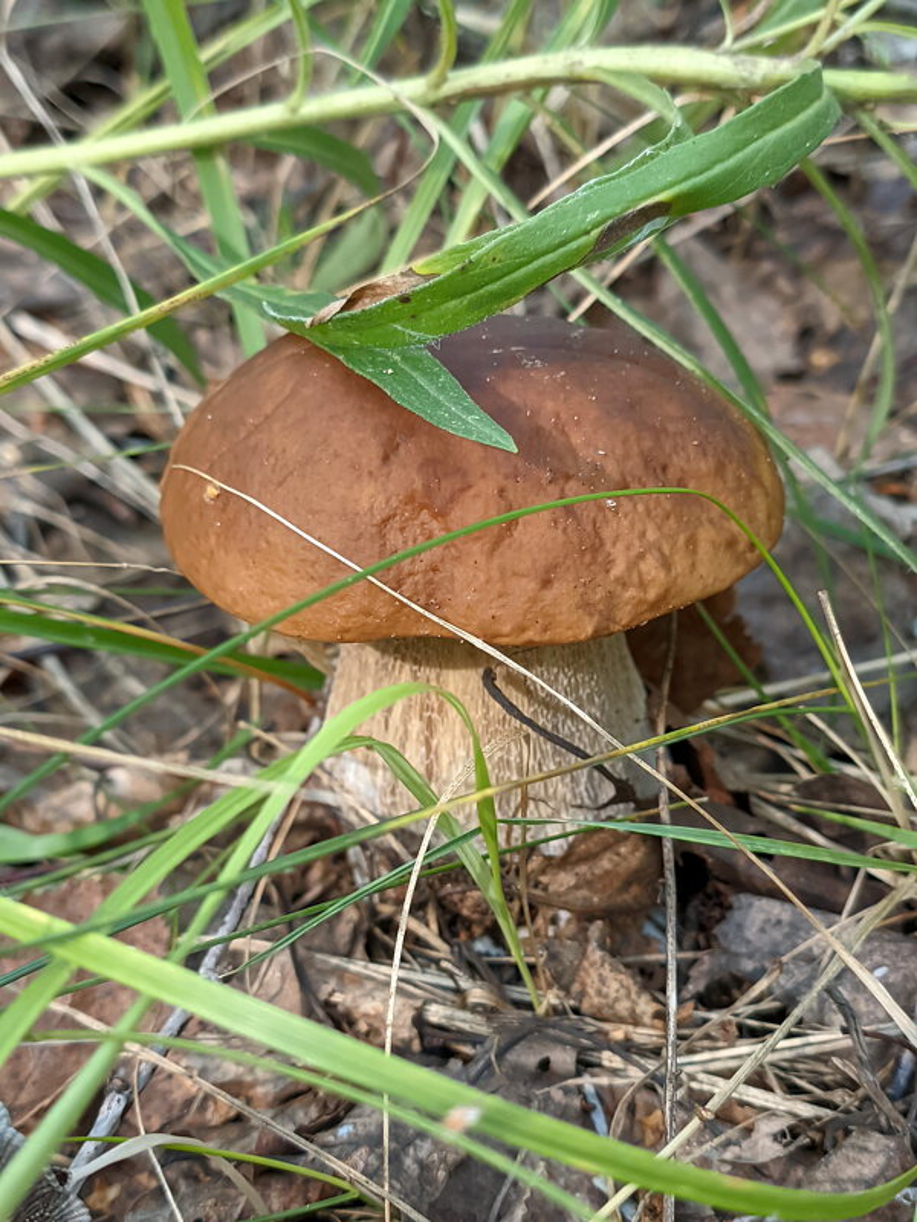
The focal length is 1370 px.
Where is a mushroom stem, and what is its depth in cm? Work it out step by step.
Position in the image: (494, 721)
Edge pixels: (329, 715), (647, 727)
Span in the image = sqrt((647 - 329)^2 + (727 - 715)^2) = 318 px
True span ≈ 6.4 cm
Distance from the camera = focal length * true span / span in the image = 1370 * 6.4 / 318 = 27.6 cm
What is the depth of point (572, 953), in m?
0.265
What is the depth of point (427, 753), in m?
0.277
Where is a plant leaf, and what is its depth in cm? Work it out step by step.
Position in the image: (422, 388)
Edge pixels: (294, 327), (515, 446)
Span in the image = sqrt((515 - 294)^2 + (446 - 327)^2) = 251 px
True span ≈ 4.0 cm
Distance from the camera = focal length * true span / span in the image = 1370 * 4.0 / 251 = 21.8 cm
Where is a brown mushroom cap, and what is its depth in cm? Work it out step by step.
Position in the image: (460, 481)
Edge pixels: (162, 495), (777, 481)
Span in the image = sqrt((777 - 162)^2 + (495 - 481)^2) = 615 px
True span ≈ 10.2 cm
Distance from the camera = focal length * true span / span in the image = 1370 * 10.2 / 615 = 22.7 cm
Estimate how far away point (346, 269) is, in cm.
37.2
